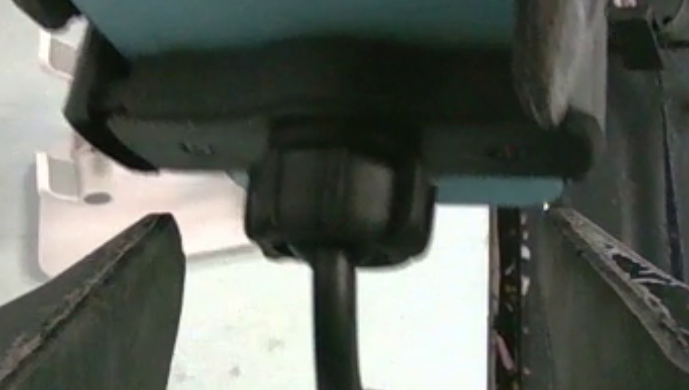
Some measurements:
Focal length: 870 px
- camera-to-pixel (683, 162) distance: 34.9 centimeters
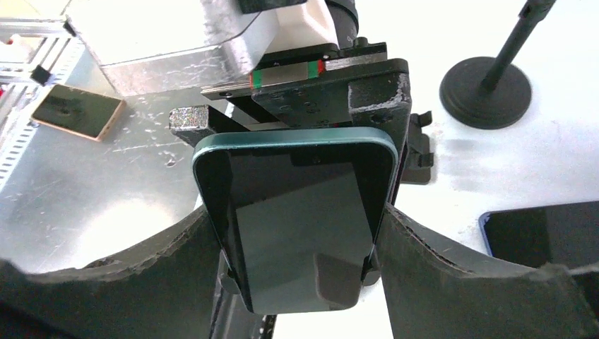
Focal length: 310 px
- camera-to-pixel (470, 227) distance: 35.2 centimeters
